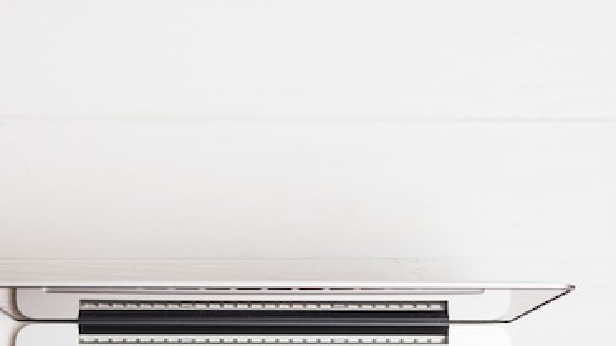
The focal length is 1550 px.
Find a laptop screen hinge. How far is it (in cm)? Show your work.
Position in the image: (265, 320)
Edges: (80, 320), (447, 320)
Size in the image = 447 - 80 = 367 px
True size: about 23.2 cm
Distance from the camera = focal length * true size / size in the image = 1550 * 23.2 / 367 = 98.0 cm
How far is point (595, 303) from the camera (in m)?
1.01
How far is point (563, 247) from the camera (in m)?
1.01
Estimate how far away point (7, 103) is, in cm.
100.6
